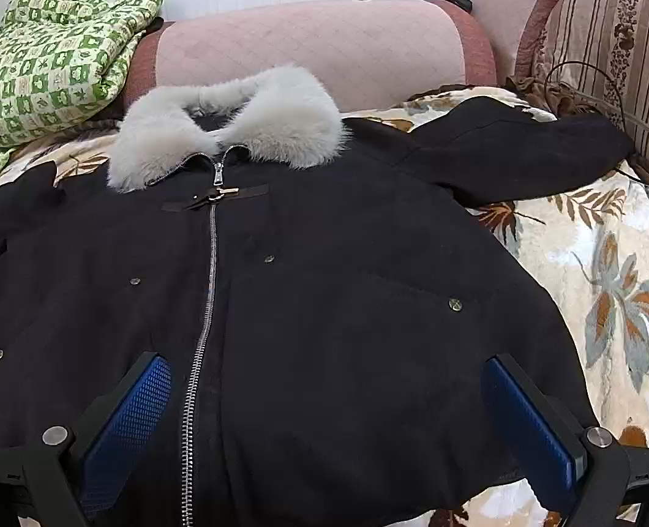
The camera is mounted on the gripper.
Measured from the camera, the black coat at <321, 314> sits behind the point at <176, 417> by 0.038 m.
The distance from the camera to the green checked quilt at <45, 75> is 0.474 m.
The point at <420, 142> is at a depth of 0.419 m.
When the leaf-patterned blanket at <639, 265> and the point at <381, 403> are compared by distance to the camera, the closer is the point at <381, 403>.
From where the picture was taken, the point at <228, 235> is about 0.359 m away.
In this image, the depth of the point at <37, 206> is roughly 0.363 m.
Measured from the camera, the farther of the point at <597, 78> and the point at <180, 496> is the point at <597, 78>.
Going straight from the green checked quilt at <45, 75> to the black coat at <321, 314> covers 0.668 m.
